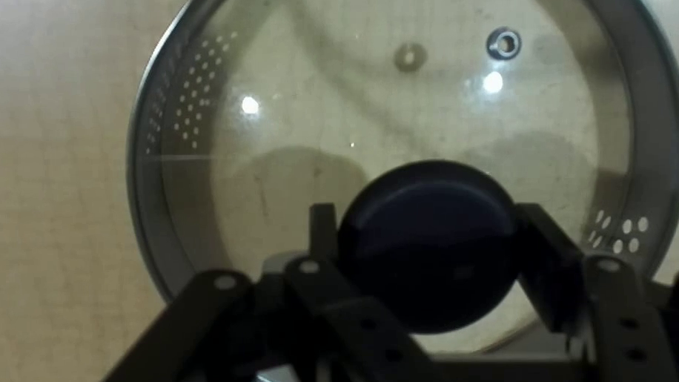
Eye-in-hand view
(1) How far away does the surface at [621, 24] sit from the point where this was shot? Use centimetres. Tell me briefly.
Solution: The depth of the surface at [621, 24] is 20.7 centimetres.
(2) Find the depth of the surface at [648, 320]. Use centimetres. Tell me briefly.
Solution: The surface at [648, 320] lies at roughly 9.9 centimetres from the camera.
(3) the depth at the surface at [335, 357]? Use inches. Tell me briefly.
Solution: In camera coordinates, the surface at [335, 357] has a depth of 3.8 inches.
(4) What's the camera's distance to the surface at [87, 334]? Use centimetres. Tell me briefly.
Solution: From the viewpoint of this photo, the surface at [87, 334] is 25.8 centimetres away.
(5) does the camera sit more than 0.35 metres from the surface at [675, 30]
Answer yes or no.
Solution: No
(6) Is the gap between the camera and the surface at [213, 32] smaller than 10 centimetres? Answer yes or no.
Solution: No
